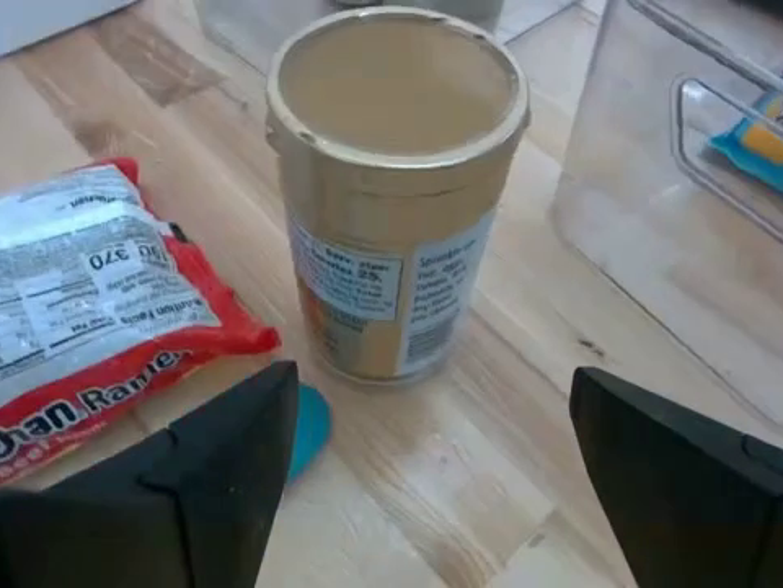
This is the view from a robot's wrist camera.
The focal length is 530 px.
Operator: Which of the gripper's sides, left or right, faces the red ramen packet seen at column 20, row 337 from the wrist camera's view?
(a) left
(b) right
Robot: (a)
Operator: If this photo were printed on clear film and viewed from the front, would the red ramen packet seen at column 20, row 337 be on the right or left of the lidded cup?
(a) left
(b) right
Robot: (a)
Operator: A caption banner slides in from one edge of the photo. From which edge, top or bottom, must it come to cover the lidded cup before the red ramen packet seen at column 20, row 337?
(a) top
(b) bottom
Robot: (a)
